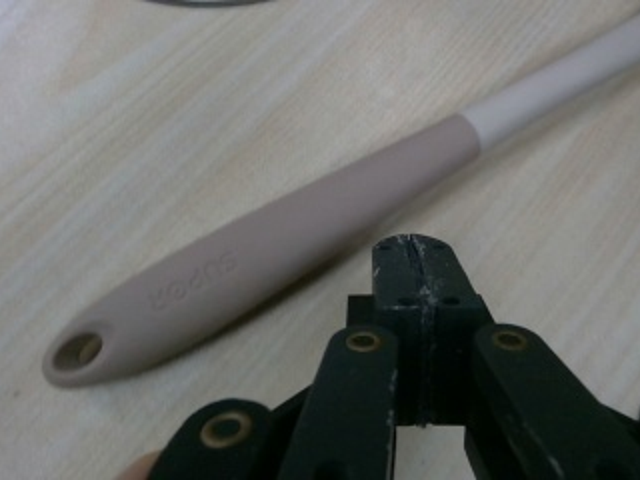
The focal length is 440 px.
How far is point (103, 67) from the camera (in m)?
0.136
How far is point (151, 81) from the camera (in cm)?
13.6
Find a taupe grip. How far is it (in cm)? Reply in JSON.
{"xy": [173, 305], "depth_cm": 11.1}
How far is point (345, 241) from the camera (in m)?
0.124
